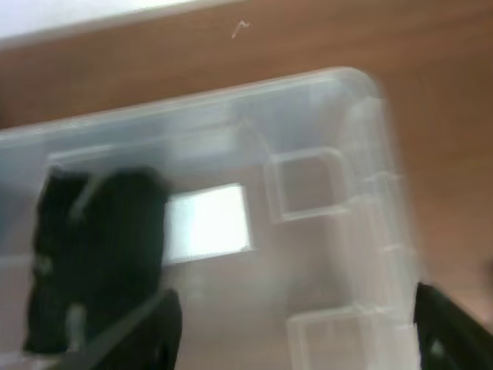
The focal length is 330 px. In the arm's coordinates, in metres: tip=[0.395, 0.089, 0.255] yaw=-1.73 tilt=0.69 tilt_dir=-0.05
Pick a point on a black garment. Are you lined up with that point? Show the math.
Black garment: pixel (99, 232)
Where the gripper would land if it went straight down: (306, 280)
Offset right in the image ≈ -0.195 m
Offset up in the image ≈ 0.044 m
Image right, in the arm's axes = (cos(yaw), sin(yaw)) = (cos(-1.73), sin(-1.73)) = (-0.159, -0.987)
Image up, in the arm's axes = (-sin(yaw), cos(yaw)) = (0.987, -0.159)
Move = offset right · image right + offset up · image up = -0.195 · (-0.159, -0.987) + 0.044 · (0.987, -0.159) = (0.074, 0.185) m
New position = tip + move = (0.395, 0.089) + (0.074, 0.185) = (0.469, 0.274) m
Length of the move = √(0.074² + 0.185²) = 0.199 m
Lined up (within 0.02 m)? 0.199 ≥ 0.02, so no
